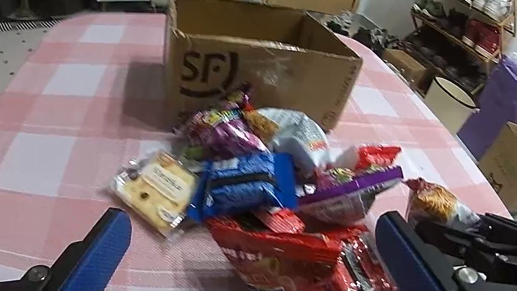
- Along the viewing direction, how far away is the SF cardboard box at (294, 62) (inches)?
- 13.1 in.
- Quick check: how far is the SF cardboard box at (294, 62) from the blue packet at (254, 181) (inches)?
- 6.2 in.
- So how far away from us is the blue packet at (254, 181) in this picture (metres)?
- 0.246 m.
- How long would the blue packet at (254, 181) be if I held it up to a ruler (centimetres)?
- 9.1 cm.
